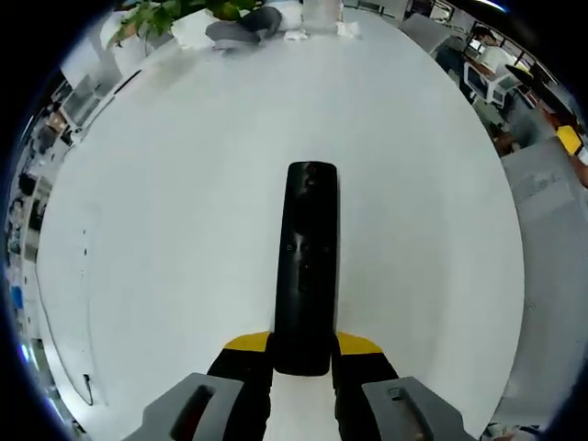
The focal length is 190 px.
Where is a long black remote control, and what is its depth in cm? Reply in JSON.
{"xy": [303, 335], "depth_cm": 10.1}
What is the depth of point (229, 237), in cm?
13.6
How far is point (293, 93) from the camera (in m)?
0.178
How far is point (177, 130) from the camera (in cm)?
16.6
